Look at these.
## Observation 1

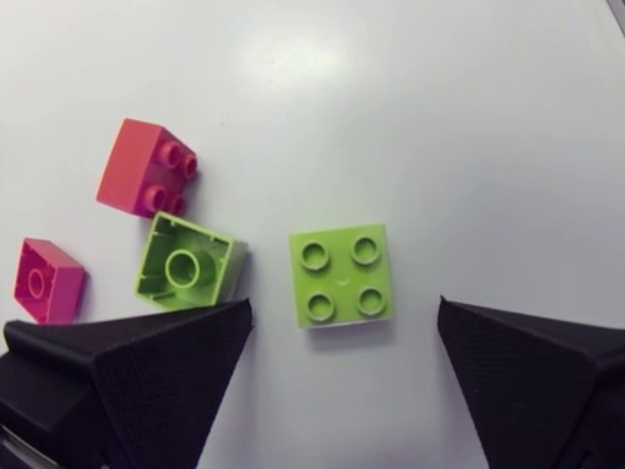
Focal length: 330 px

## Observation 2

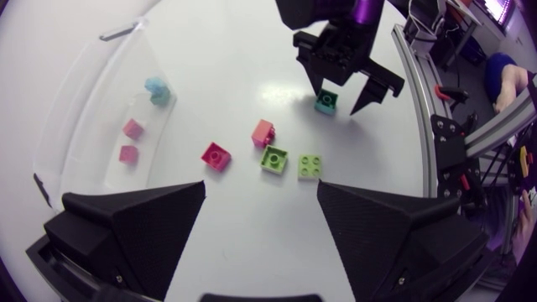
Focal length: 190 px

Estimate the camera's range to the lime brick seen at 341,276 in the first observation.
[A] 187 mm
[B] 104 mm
B
